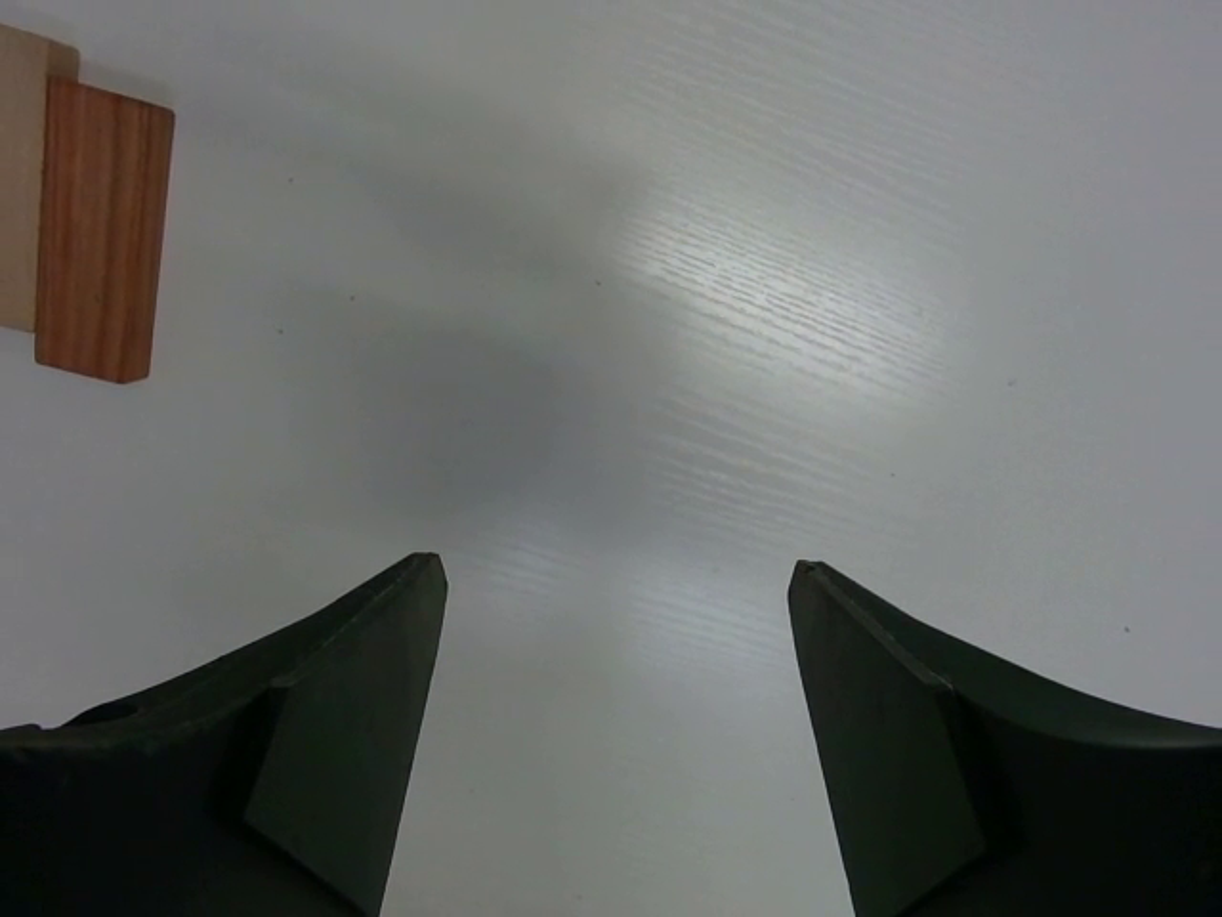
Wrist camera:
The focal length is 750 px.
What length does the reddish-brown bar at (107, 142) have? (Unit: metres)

0.087

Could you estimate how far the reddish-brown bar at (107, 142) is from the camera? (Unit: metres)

0.225

